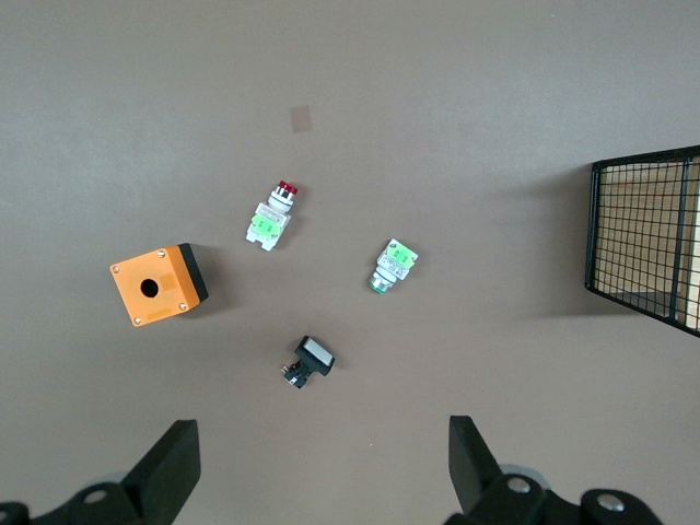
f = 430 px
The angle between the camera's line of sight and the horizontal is 80°.
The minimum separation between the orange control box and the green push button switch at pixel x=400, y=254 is 229 mm.
